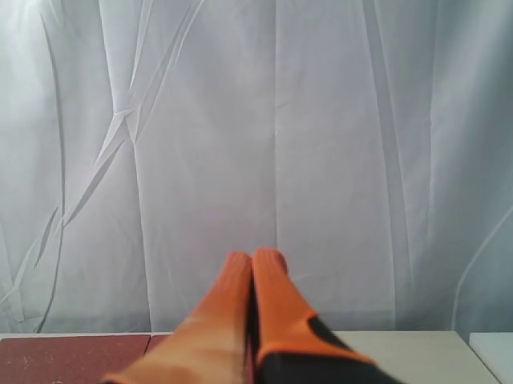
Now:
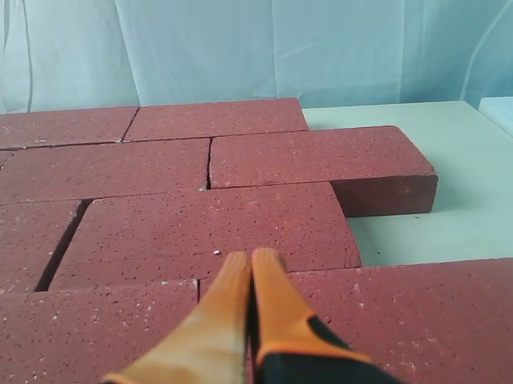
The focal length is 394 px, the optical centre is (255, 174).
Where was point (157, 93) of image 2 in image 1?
[167, 307]
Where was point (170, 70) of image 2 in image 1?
[182, 288]
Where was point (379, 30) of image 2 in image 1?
[371, 264]
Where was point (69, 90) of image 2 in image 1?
[86, 302]
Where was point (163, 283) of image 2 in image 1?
out of view
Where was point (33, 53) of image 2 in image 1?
[61, 269]
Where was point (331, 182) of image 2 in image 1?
out of view
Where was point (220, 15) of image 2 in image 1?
[231, 246]
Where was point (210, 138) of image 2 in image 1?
out of view
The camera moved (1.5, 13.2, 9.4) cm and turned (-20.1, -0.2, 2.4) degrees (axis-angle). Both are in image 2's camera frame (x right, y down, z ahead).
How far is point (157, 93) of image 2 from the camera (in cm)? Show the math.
Match in image 1: (167, 307)
Lens distortion: small
Corrected for the turn = (167, 307) rotated by (20.1, 0.2, -2.4) degrees = (176, 167)
Disparity in y = 167 - 93 = 74 px
Pixels from centre = 167 - 174 = -7 px
Depth = (focal length * move down - pixels from centre * move ahead) / disparity = (394 * 13.2 - (-7) * 9.4) / 74 = (5200.8 - (-65.8)) / 74 = 5266.6 / 74 = 71.2 cm
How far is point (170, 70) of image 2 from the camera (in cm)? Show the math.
Match in image 1: (182, 288)
Lens distortion: small
Corrected for the turn = (182, 288) rotated by (20.1, 0.2, -2.4) degrees = (188, 150)
Disparity in y = 150 - 70 = 80 px
Pixels from centre = 150 - 174 = -24 px
Depth = (focal length * move down - pixels from centre * move ahead) / disparity = (394 * 13.2 - (-24) * 9.4) / 80 = (5200.8 - (-225.6)) / 80 = 5426.4 / 80 = 67.8 cm
